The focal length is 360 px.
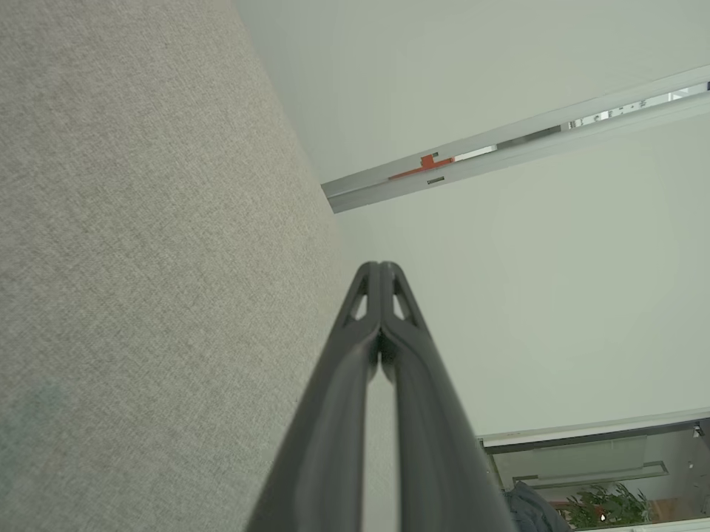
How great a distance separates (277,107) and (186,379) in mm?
294

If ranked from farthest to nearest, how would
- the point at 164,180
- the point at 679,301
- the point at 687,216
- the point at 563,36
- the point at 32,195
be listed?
1. the point at 679,301
2. the point at 687,216
3. the point at 563,36
4. the point at 164,180
5. the point at 32,195

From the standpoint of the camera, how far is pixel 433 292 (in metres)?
0.916

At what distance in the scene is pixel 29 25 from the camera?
156mm

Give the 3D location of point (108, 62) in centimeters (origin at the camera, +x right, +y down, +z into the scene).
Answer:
(-13.3, -11.0, 19.1)

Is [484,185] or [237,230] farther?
[484,185]

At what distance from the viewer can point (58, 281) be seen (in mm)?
151

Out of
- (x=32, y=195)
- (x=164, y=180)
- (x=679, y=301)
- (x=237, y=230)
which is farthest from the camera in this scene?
(x=679, y=301)

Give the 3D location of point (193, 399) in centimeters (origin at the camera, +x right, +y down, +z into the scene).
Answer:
(-8.7, 7.2, 19.9)

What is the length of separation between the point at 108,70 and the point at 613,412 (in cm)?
142.9

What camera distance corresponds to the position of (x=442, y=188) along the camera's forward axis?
751mm

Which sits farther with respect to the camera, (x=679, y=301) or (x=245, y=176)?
(x=679, y=301)

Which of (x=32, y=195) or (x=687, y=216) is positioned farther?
(x=687, y=216)

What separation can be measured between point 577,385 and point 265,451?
3.627 feet

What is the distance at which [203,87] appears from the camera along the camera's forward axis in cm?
26.3

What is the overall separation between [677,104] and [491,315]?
58.2cm

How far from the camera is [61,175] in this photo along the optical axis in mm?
158

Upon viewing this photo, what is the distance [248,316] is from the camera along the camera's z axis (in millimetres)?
252

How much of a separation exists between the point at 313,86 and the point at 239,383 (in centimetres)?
60.3

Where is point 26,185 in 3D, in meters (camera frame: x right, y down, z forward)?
(-0.134, -0.033, 0.145)

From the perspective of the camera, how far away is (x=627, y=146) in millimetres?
646

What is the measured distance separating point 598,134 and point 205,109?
697mm

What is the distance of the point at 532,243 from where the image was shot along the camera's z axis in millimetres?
794
